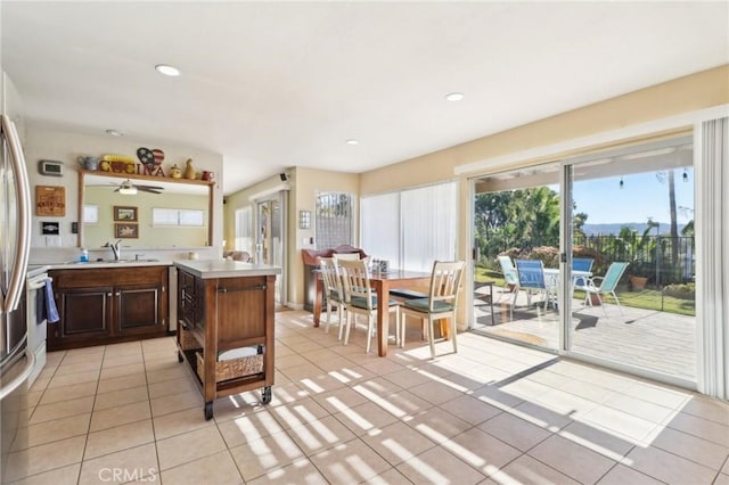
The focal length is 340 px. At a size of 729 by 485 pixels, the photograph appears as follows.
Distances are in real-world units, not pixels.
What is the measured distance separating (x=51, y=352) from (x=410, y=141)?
15.1ft

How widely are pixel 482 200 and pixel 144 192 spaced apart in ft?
14.5

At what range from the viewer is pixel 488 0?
5.80 feet

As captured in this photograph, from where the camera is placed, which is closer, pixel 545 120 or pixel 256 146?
pixel 545 120

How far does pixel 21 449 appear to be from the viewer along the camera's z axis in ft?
4.69

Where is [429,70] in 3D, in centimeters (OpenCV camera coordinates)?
(48, -127, 248)

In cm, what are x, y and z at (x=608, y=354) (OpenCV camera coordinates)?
(228, 105, 314)

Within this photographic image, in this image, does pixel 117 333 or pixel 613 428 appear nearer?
pixel 613 428

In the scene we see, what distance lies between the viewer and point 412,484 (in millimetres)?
1636

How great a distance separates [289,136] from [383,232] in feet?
7.81

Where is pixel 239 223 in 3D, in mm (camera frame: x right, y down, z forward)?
(-3228, -486, 8719)

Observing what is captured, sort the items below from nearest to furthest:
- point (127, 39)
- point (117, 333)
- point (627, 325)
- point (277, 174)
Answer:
point (127, 39) → point (627, 325) → point (117, 333) → point (277, 174)

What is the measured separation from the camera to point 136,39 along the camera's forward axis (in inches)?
83.1

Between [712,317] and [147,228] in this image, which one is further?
[147,228]

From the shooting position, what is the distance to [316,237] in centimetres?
587

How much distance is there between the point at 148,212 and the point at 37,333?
1916mm

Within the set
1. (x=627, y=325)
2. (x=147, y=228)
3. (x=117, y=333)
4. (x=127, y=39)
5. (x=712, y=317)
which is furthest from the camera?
(x=147, y=228)

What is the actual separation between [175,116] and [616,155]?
13.9ft

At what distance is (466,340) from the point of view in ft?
13.0

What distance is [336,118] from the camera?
11.5 feet

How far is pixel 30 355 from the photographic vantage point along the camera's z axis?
140cm

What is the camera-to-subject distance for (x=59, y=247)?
12.9ft

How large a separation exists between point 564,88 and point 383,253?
11.8ft
